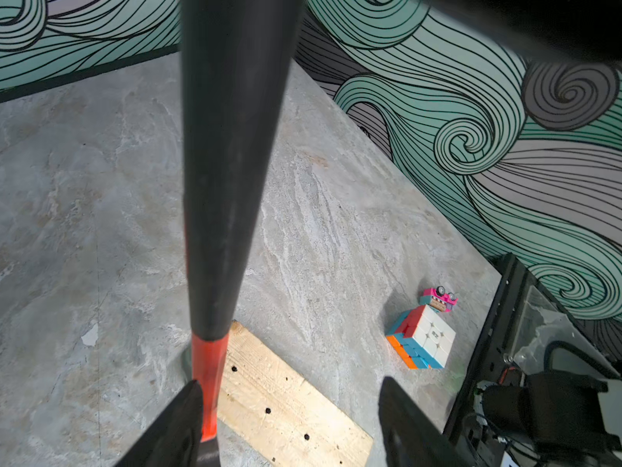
### Would you say the spot at <128, 111> or the spot at <465, 91> is farther from the camera? Answer in a sentence.
Out of the spot at <128, 111> and the spot at <465, 91>, the one further from the camera is the spot at <465, 91>.

### Which is farther away in this picture, the spot at <542, 110> or the spot at <583, 319>? Answer in a sentence.
Between the spot at <542, 110> and the spot at <583, 319>, the greater distance from the camera belongs to the spot at <583, 319>.

### In terms of depth, which comes first from the camera: the spot at <571, 347> or the spot at <491, 427>? Answer in a sentence.
Checking the spot at <571, 347> against the spot at <491, 427>, the one with less depth is the spot at <491, 427>.

